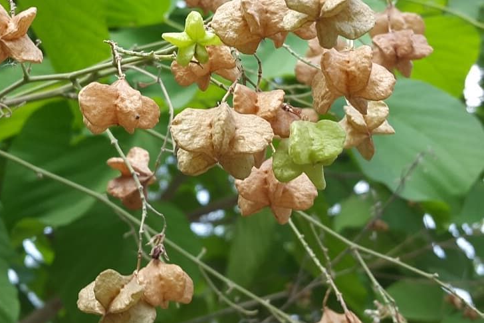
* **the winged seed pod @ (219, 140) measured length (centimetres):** 2.1
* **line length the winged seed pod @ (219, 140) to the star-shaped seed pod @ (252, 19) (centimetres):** 2.8
